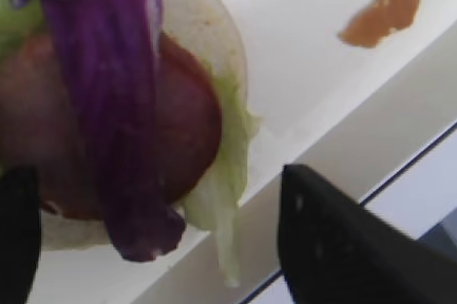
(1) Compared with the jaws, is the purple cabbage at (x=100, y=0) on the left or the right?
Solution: left
